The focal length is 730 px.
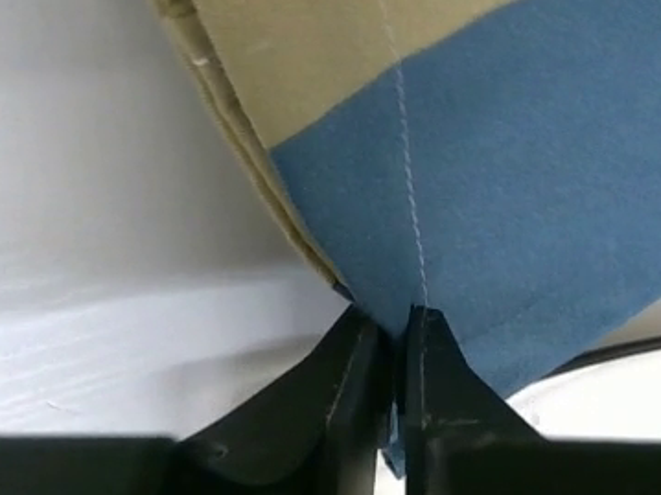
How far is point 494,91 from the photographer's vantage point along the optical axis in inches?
5.05

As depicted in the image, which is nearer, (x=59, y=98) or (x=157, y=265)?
(x=59, y=98)

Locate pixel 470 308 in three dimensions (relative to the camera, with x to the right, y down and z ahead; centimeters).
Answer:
(3.2, 1.4, 16.0)

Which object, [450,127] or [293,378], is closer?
[293,378]

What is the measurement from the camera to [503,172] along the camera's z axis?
0.460 ft

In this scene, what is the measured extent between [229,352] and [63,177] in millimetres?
56

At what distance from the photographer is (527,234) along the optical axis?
15.4cm

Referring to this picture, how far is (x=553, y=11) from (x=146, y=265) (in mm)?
85

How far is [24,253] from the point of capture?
0.403 ft

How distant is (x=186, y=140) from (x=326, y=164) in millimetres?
23

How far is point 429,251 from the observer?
0.15 m

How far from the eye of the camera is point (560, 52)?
12.8 cm

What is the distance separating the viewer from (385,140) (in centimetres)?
12.8

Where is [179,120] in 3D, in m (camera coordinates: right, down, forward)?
(-0.023, -0.020, 0.115)

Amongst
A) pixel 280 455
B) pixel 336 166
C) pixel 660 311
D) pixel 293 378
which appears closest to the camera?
pixel 280 455

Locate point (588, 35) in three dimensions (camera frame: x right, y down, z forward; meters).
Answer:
(0.047, -0.039, 0.128)

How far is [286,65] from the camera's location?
110 millimetres

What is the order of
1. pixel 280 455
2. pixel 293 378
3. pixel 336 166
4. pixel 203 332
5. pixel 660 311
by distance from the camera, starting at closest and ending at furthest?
pixel 280 455 → pixel 293 378 → pixel 336 166 → pixel 203 332 → pixel 660 311

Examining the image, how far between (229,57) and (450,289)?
0.239ft

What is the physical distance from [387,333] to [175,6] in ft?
0.23

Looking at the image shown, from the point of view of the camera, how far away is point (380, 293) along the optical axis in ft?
0.46
